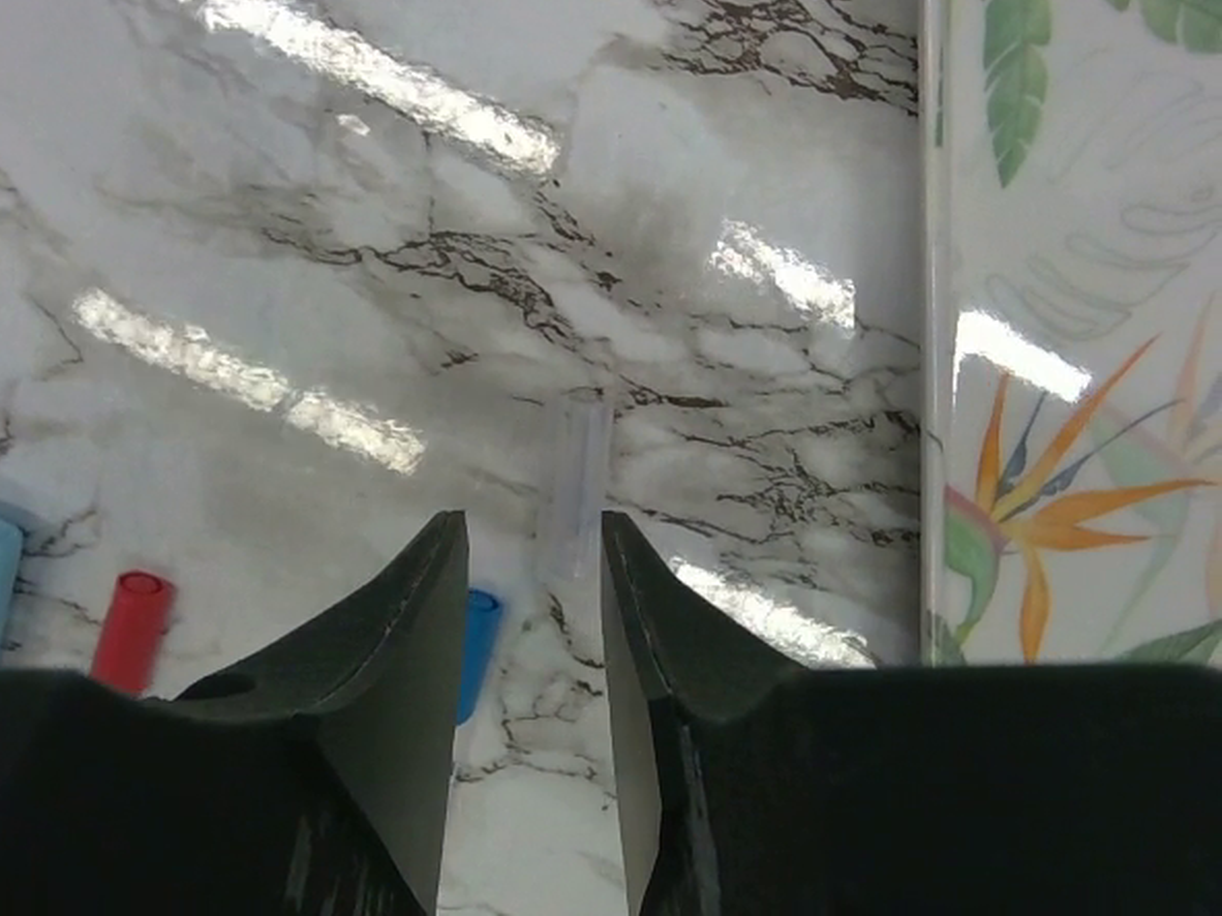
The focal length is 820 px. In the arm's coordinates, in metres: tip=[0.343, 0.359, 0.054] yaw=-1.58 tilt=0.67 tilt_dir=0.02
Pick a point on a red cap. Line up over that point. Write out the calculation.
Red cap: at (143, 596)
Where the gripper would land: (541, 481)
Gap right in the picture ~ -0.091 m
Gap up in the picture ~ -0.025 m
Picture right, in the arm's axes = (cos(yaw), sin(yaw)) = (cos(-1.58), sin(-1.58)) = (-0.009, -1.000)
Picture up, in the arm's axes = (-sin(yaw), cos(yaw)) = (1.000, -0.009)
Move = gap right * picture right + gap up * picture up = -0.091 * (-0.009, -1.000) + (-0.025) * (1.000, -0.009) = (-0.024, 0.091) m
New position = tip + move = (0.343, 0.359) + (-0.024, 0.091) = (0.319, 0.450) m
Length of the move = sqrt((-0.024)**2 + 0.091**2) = 0.094 m
Lined up before moving (within 0.02 m)? 0.094 >= 0.02, so no
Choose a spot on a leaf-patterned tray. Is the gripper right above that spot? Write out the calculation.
Leaf-patterned tray: at (1072, 36)
Where the gripper would land: (541, 481)
Gap right in the picture ~ 0.104 m
Gap up in the picture ~ 0.091 m
Picture right, in the arm's axes = (cos(yaw), sin(yaw)) = (cos(-1.58), sin(-1.58)) = (-0.009, -1.000)
Picture up, in the arm's axes = (-sin(yaw), cos(yaw)) = (1.000, -0.009)
Move = gap right * picture right + gap up * picture up = 0.104 * (-0.009, -1.000) + 0.091 * (1.000, -0.009) = (0.090, -0.105) m
New position = tip + move = (0.343, 0.359) + (0.090, -0.105) = (0.433, 0.254) m
Length of the move = sqrt(0.090**2 + (-0.105)**2) = 0.138 m
Lined up (within 0.02 m)? 0.138 >= 0.02, so no
